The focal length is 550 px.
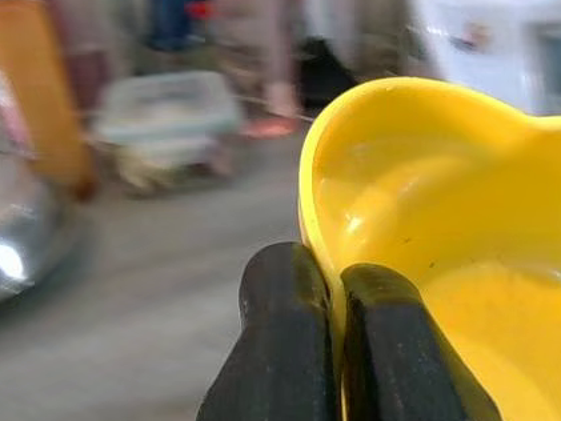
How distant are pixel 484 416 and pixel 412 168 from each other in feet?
0.294

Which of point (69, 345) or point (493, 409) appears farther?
point (69, 345)

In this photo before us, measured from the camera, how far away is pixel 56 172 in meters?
0.420

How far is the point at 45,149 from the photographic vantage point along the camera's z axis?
1.347ft

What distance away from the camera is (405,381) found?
0.062m

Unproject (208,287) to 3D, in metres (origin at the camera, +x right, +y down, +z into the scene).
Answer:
(-0.043, 0.047, 0.327)

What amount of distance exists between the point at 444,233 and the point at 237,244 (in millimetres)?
231

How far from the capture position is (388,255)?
5.72 inches

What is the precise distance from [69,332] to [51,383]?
38 millimetres

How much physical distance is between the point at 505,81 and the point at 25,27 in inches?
14.44

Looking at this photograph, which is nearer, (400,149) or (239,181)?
(400,149)

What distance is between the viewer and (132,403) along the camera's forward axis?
250 mm

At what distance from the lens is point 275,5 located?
0.518 meters

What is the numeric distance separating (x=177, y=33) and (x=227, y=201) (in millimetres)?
260

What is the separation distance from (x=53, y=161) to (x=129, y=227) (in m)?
0.080

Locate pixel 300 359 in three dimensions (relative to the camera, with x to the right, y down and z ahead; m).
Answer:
(0.002, 0.017, 0.062)

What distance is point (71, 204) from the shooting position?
1.283 ft

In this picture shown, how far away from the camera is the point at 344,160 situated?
13.2cm

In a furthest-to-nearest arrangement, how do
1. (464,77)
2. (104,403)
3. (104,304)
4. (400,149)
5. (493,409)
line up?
(464,77)
(104,304)
(104,403)
(400,149)
(493,409)

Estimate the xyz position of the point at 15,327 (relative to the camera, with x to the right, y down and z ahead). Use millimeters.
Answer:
(-151, 67, 307)

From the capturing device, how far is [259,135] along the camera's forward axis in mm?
541

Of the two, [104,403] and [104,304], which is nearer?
[104,403]

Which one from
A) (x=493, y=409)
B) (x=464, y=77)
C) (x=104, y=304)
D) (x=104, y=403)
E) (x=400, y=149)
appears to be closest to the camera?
(x=493, y=409)
